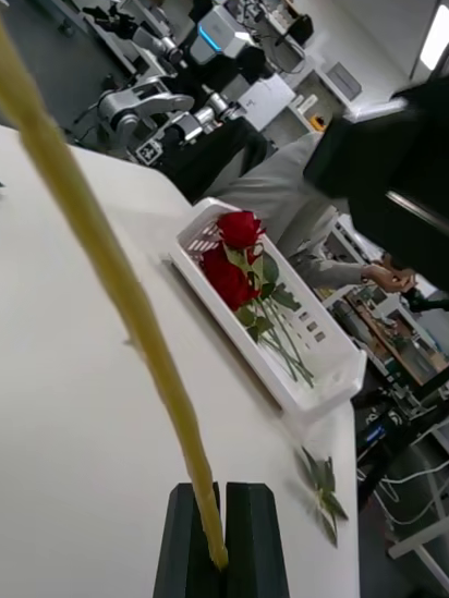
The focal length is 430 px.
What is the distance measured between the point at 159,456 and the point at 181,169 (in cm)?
105.3

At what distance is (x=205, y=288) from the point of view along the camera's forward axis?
645 mm

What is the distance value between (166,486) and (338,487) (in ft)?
1.197

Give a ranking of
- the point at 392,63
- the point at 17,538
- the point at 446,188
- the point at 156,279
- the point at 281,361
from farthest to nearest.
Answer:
the point at 392,63 → the point at 281,361 → the point at 156,279 → the point at 17,538 → the point at 446,188

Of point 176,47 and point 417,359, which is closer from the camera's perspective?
point 176,47

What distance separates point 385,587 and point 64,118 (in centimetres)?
352.1

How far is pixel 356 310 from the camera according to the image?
2887 mm

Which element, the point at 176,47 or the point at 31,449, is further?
the point at 176,47

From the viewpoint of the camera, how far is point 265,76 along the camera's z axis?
202.9 cm

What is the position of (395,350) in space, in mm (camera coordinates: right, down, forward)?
(1154, 346, 2898)

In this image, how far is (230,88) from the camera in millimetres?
2061

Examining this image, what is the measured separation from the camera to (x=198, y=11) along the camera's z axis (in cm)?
202.9

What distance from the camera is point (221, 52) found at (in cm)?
195.6

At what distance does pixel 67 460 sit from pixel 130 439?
70mm

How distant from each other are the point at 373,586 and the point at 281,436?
202.0 cm

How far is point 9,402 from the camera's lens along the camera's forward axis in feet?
0.984

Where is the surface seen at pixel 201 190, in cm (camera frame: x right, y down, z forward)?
(-7.3, -34.3, 133.0)

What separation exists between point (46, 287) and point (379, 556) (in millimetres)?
2576

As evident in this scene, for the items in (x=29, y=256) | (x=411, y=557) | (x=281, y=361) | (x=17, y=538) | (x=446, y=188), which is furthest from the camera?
(x=411, y=557)

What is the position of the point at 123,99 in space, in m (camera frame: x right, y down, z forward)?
(-0.473, -0.938, 1.964)

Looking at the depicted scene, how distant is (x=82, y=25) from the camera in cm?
523.2

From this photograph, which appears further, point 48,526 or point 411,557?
point 411,557

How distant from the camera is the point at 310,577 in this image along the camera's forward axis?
436mm
